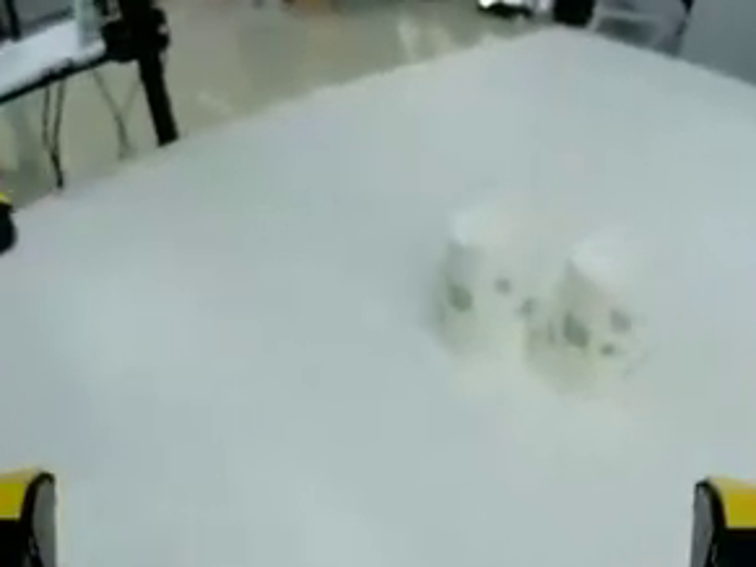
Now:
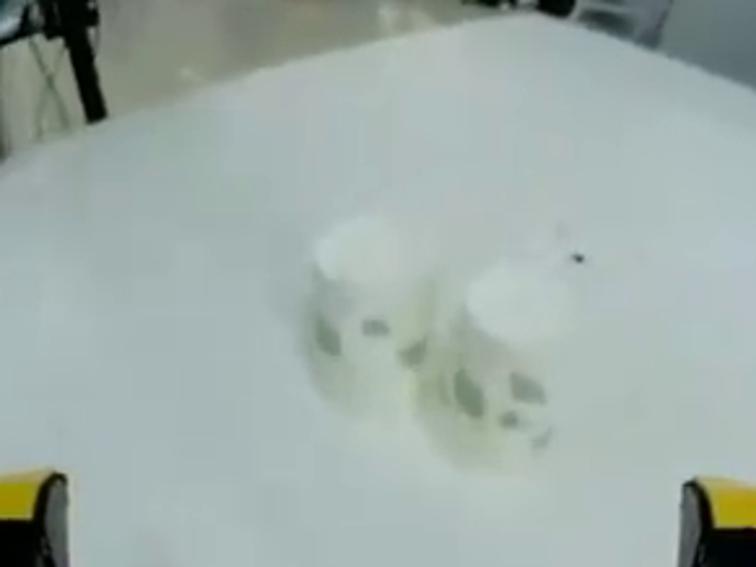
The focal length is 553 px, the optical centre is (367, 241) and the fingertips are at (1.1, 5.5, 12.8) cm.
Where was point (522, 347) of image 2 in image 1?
[618, 290]
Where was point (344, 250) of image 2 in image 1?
[475, 225]
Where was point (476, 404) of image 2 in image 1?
[581, 337]
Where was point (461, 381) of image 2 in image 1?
[568, 321]
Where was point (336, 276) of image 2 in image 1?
[470, 244]
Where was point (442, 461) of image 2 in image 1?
[547, 391]
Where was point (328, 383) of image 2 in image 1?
[452, 338]
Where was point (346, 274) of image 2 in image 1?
[479, 242]
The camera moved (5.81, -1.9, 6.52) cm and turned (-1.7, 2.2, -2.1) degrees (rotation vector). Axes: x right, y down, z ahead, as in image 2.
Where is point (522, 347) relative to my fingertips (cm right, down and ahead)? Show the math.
Same point in image 1: (618, 290)
Lens distortion: too large to triangulate
Estimated depth ≈ 20.3 cm
Right of the camera ≈ 5.9 cm
Down from the camera ≈ 4.0 cm
Offset = (right, down, depth) - fingertips = (5.9, 4.0, 20.3) - (1.1, 5.5, 12.8) = (4.8, -1.5, 7.5) cm
Between the fingers? no
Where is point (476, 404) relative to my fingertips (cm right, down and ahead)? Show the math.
Same point in image 1: (581, 337)
Lens distortion: too large to triangulate
Estimated depth ≈ 22.2 cm
Right of the camera ≈ 4.6 cm
Down from the camera ≈ 6.8 cm
Offset = (right, down, depth) - fingertips = (4.6, 6.8, 22.2) - (1.1, 5.5, 12.8) = (3.5, 1.3, 9.4) cm
Between the fingers? no
